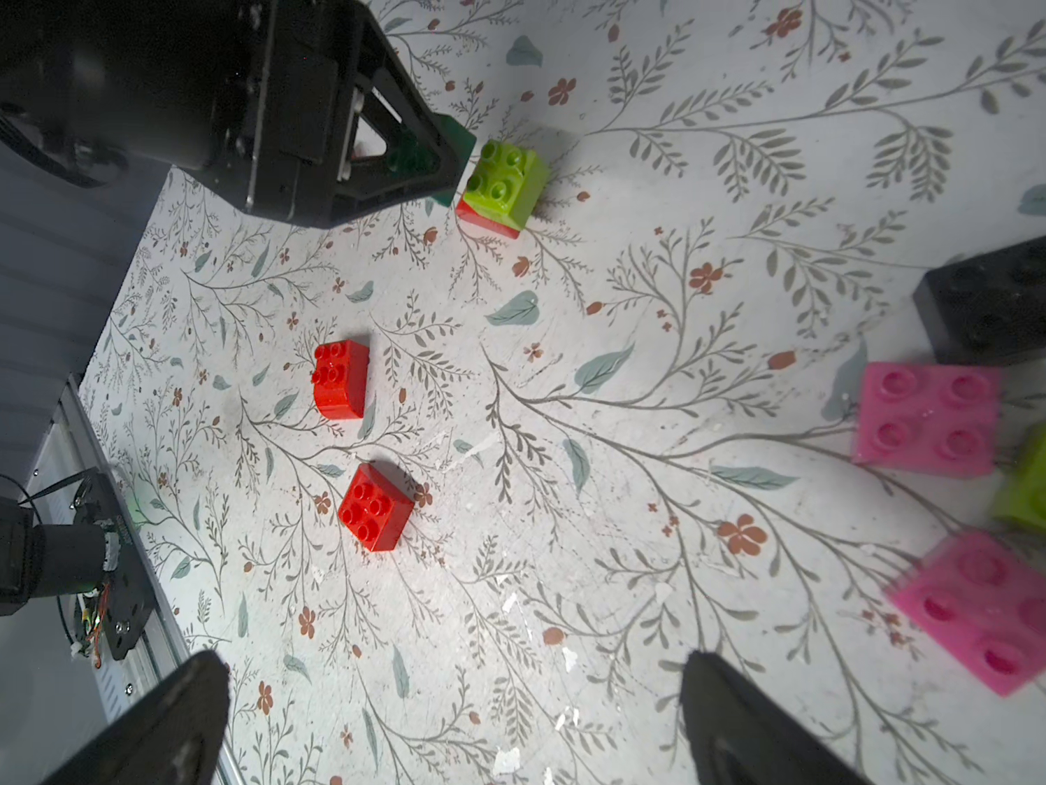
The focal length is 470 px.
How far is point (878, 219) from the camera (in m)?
0.182
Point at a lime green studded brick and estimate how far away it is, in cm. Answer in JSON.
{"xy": [510, 175], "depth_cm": 23.9}
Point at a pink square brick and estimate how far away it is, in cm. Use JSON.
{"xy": [925, 408], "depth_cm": 15.1}
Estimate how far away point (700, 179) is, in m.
0.223
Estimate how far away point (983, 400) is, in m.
0.143
